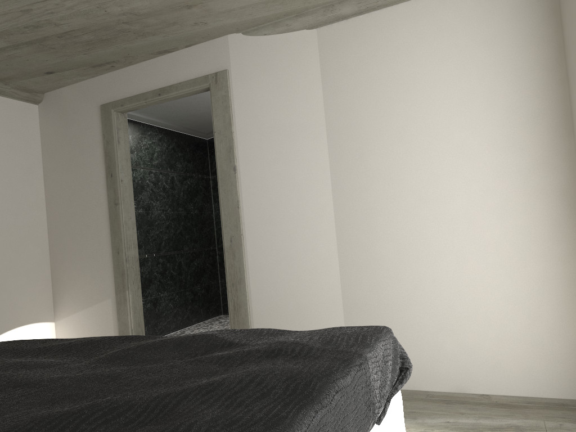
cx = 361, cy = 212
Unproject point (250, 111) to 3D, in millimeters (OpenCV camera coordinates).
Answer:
(-875, -790, 3855)

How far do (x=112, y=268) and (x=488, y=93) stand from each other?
3.61 metres

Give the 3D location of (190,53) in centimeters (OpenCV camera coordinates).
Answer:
(-142, -132, 408)

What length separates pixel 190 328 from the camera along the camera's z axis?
6762 millimetres

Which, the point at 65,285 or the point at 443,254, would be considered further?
the point at 65,285

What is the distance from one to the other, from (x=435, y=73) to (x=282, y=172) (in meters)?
1.35

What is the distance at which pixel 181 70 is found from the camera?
411 cm

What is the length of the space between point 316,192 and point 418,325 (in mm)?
1226

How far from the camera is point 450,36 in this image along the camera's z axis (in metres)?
3.28

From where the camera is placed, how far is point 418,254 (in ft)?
11.1

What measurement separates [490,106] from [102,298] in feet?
12.6

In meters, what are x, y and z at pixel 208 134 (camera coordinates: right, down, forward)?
(-2.35, -1.20, 7.53)

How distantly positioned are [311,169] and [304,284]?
0.87 metres

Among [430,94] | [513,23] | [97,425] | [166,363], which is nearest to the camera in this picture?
[97,425]

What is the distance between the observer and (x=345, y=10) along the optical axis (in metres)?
3.52

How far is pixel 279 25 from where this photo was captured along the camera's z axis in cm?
373

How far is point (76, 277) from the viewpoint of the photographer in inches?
186

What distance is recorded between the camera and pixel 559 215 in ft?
9.87

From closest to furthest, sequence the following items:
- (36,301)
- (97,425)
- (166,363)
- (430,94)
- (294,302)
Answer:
1. (97,425)
2. (166,363)
3. (430,94)
4. (294,302)
5. (36,301)

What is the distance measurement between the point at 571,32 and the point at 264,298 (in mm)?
2768

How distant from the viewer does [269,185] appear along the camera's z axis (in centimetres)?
381

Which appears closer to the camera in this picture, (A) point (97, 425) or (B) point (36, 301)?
(A) point (97, 425)

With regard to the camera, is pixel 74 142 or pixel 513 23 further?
pixel 74 142
